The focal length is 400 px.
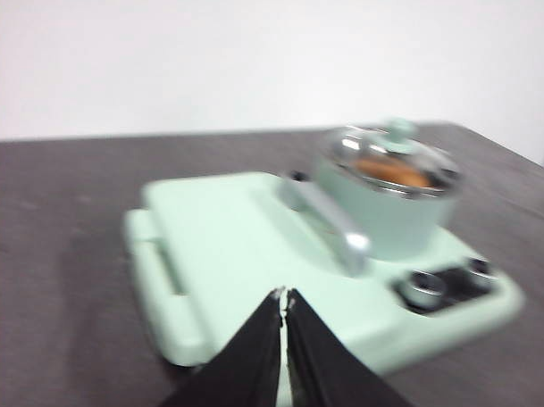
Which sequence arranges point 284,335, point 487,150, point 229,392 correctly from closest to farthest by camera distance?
1. point 229,392
2. point 284,335
3. point 487,150

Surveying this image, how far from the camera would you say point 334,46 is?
0.831 meters

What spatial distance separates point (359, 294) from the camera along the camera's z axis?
33.3 centimetres

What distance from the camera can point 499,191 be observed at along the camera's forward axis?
772 mm

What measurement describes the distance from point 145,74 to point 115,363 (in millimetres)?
493

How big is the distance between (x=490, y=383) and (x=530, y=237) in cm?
34.8

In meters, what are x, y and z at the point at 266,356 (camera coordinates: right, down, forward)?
(-0.001, 0.033, 0.087)

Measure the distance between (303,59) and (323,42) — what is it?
54 millimetres

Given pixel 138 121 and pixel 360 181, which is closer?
pixel 360 181

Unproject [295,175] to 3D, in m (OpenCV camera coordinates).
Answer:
(0.024, -0.029, 0.423)

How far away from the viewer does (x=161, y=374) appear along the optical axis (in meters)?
0.346

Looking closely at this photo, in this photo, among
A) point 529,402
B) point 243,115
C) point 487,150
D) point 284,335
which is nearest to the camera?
point 284,335

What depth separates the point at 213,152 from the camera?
0.723 metres

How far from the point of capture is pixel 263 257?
14.07 inches

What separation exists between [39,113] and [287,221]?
46.9 cm

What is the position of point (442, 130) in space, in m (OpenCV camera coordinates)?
(0.437, -0.187, 1.032)

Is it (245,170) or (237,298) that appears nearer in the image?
(237,298)

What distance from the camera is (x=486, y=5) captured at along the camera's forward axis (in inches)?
37.96

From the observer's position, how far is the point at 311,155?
77.7 cm

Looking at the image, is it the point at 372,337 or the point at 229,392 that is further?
the point at 372,337

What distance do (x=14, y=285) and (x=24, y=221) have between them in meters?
0.109

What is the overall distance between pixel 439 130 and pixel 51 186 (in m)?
0.877

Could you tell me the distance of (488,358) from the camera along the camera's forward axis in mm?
412
